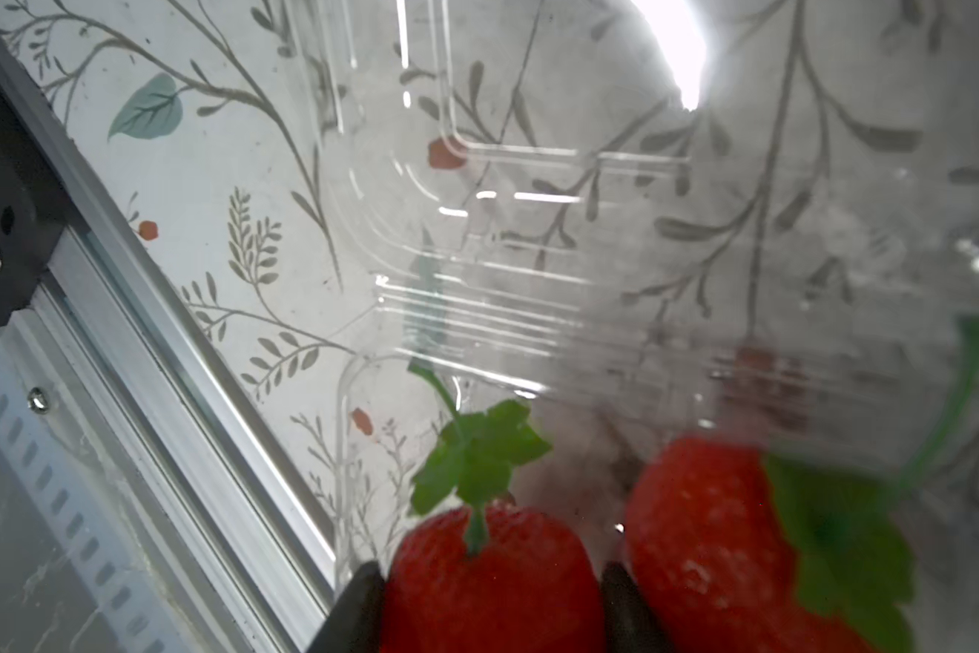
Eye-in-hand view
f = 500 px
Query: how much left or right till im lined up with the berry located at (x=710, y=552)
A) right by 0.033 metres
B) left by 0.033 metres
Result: A
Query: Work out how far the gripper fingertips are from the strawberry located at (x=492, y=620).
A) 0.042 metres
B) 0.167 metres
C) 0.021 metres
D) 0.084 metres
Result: C
